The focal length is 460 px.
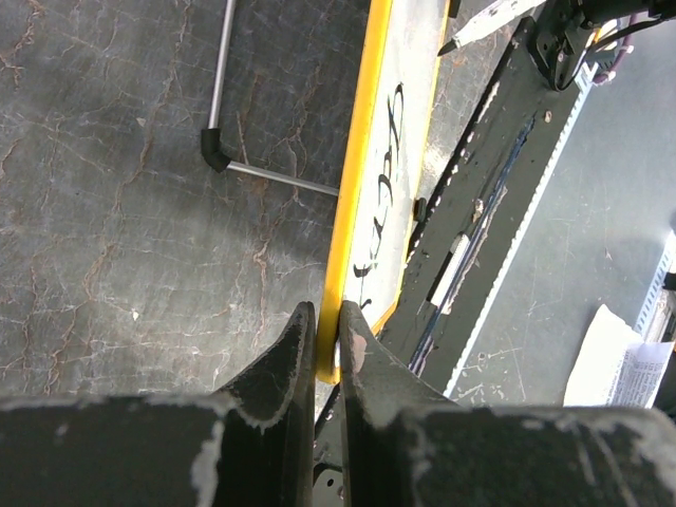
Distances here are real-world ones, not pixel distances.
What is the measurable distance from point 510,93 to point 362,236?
1.138ft

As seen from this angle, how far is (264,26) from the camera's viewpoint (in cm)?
27.5

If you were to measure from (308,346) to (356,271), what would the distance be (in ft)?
0.162

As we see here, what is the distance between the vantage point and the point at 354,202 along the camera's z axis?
0.131m

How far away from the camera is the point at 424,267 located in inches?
15.28

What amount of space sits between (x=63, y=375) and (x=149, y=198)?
4.10 inches

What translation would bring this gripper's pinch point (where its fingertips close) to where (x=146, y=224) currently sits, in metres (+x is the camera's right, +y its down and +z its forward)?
(-0.103, -0.035, 0.102)

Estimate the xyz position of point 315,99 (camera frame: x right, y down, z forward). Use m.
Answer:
(-0.015, -0.102, 0.303)

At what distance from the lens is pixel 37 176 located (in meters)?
0.218

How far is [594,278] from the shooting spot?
0.570 m

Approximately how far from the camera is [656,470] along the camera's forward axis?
3.2 centimetres

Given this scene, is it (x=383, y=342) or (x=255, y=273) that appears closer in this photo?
(x=255, y=273)

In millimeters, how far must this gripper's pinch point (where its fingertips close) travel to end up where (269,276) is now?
158

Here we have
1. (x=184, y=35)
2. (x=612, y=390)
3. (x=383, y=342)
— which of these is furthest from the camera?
(x=612, y=390)

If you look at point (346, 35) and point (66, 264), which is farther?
point (346, 35)

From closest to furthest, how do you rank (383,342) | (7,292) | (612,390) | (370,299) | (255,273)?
(370,299), (7,292), (255,273), (383,342), (612,390)

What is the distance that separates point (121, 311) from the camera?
0.250 meters

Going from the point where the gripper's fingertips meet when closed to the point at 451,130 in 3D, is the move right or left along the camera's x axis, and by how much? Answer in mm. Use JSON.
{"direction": "right", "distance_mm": 99}

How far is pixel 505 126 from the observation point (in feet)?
1.397

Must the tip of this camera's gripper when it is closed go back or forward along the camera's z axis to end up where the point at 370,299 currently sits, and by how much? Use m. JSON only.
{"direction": "forward", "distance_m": 0.040}

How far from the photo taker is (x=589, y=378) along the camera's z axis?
593mm

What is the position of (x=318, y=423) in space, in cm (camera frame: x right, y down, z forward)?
(-0.4, 3.4, 9.1)

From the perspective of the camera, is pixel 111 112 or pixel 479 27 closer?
pixel 479 27

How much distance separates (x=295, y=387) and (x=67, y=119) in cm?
20.9

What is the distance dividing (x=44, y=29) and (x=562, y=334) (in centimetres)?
55.7

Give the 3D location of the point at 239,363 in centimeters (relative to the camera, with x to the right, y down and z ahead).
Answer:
(-6.5, 7.2, 29.7)

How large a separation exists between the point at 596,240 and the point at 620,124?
14.4cm
